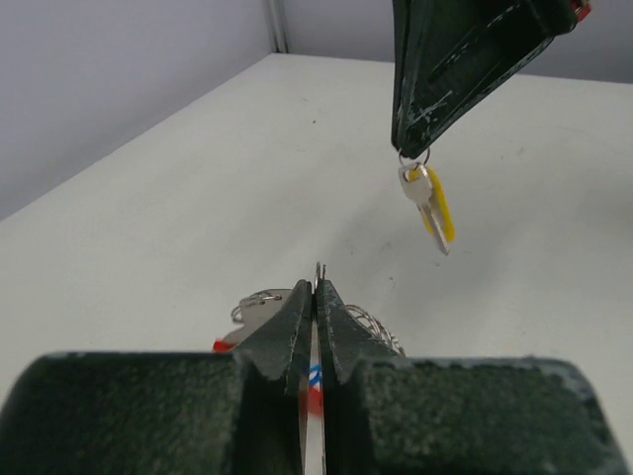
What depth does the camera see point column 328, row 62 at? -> Its depth is about 28.0 inches.
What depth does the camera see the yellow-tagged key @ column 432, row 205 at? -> Its depth is about 8.3 inches.
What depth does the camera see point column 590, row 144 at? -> Its depth is about 16.8 inches.
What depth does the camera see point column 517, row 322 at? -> Its depth is about 11.4 inches.
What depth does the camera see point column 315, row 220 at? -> Its depth is about 16.0 inches.
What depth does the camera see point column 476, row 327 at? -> Its depth is about 11.5 inches.
